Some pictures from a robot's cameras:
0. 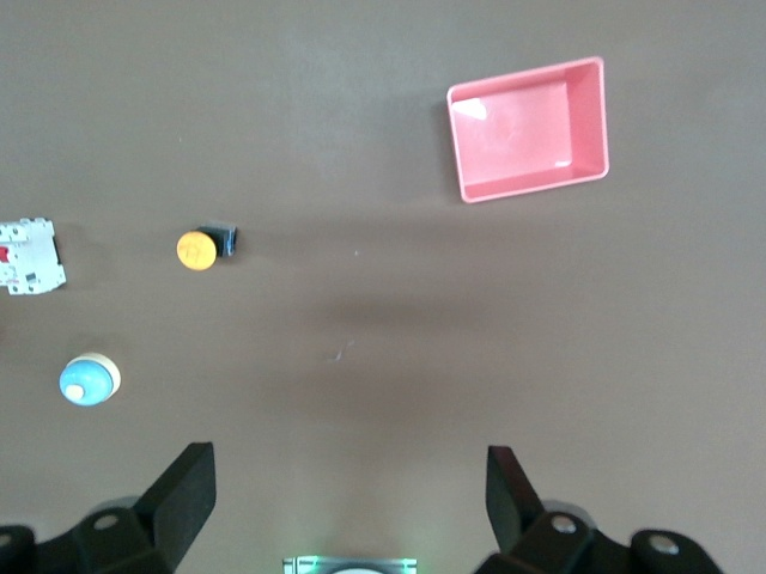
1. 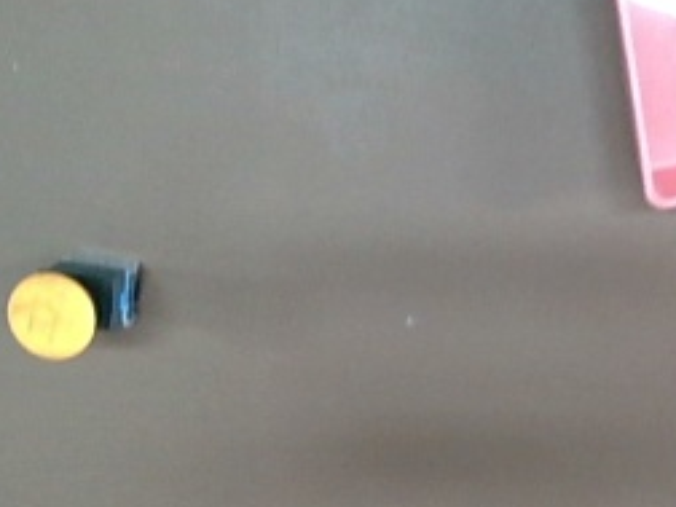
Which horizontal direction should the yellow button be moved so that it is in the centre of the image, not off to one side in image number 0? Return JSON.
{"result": "right"}
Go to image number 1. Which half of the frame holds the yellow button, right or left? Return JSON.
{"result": "left"}
